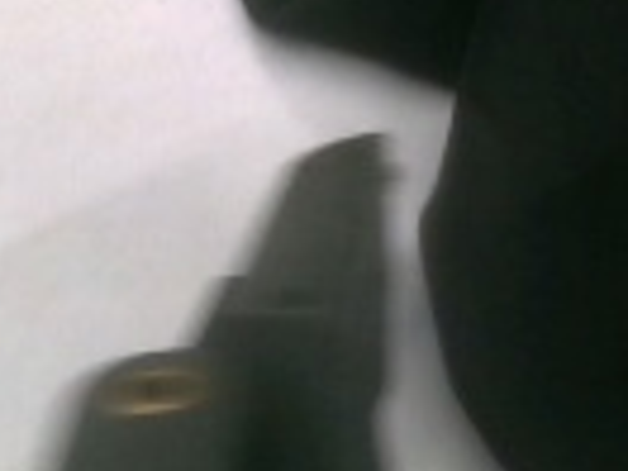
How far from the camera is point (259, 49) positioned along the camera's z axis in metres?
0.137

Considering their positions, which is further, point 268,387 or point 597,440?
point 597,440

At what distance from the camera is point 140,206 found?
12.9 centimetres

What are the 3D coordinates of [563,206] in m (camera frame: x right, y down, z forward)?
(0.027, -0.003, 0.108)

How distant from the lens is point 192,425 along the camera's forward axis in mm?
68

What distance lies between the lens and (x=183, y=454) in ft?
0.215

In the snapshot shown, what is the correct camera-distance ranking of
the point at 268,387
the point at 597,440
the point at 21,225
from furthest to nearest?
the point at 21,225
the point at 597,440
the point at 268,387

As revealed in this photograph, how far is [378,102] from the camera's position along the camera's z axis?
0.124 m

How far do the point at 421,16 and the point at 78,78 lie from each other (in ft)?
0.145

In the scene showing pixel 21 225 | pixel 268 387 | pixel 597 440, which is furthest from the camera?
pixel 21 225

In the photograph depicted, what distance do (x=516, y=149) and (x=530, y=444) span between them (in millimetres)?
32

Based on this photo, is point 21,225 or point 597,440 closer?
point 597,440

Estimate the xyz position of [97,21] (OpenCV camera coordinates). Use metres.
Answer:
(-0.028, -0.028, 0.137)

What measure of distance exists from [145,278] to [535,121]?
0.161 feet

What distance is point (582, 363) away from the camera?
4.08 inches

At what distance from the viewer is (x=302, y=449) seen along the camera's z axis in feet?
0.244

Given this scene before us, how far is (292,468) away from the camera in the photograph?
75 mm

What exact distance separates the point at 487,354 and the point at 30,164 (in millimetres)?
61

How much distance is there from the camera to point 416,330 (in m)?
0.107

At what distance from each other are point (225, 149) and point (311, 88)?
0.045ft

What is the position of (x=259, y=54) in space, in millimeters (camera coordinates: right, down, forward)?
(-7, -24, 137)

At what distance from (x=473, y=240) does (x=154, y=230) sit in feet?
0.133
